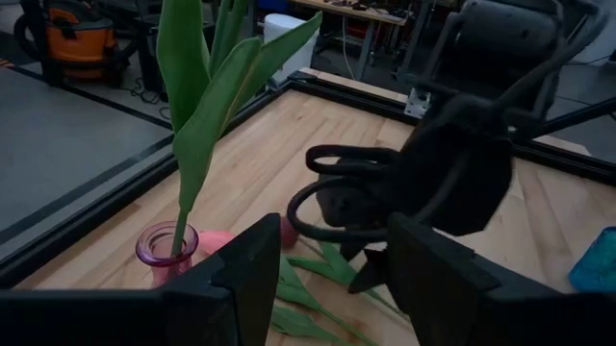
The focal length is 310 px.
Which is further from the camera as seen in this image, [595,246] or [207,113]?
[595,246]

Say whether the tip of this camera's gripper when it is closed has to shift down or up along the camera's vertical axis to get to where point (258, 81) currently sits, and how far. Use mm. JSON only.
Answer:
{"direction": "up", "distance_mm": 65}

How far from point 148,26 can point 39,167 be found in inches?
48.26

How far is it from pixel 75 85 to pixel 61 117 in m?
0.551

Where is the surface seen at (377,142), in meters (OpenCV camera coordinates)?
(0.138, -0.067, 0.633)

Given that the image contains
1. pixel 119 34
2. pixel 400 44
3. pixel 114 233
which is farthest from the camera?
pixel 400 44

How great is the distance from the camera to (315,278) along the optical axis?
1.170 ft

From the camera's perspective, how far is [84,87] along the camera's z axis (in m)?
2.416

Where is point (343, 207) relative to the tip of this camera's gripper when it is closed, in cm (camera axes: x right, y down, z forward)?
(1.5, 0.5, 12.6)

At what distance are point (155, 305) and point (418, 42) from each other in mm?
2833

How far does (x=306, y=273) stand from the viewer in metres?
0.360

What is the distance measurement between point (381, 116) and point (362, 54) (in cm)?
260.8

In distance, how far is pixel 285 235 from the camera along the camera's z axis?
38.4 cm

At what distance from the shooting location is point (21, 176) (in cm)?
158.4

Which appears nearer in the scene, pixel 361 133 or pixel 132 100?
pixel 361 133

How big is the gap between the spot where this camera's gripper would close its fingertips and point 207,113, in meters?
0.069

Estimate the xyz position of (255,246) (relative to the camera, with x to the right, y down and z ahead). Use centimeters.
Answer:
(-1.4, 1.8, 7.8)

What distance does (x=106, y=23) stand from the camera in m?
2.388

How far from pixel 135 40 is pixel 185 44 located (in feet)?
9.144

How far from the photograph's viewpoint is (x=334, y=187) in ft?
0.785

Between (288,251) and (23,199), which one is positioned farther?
(23,199)

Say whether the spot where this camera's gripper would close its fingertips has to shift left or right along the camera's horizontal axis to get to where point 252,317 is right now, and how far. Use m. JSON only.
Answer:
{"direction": "left", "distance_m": 0.023}

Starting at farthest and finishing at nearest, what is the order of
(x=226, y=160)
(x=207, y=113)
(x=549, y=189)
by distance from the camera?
(x=549, y=189)
(x=226, y=160)
(x=207, y=113)

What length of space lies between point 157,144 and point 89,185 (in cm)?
48.3

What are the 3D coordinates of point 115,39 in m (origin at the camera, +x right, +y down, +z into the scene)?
(-1.562, -1.091, 2.471)

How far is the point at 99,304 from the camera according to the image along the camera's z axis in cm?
3.5

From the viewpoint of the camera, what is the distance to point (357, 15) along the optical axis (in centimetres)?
253.7
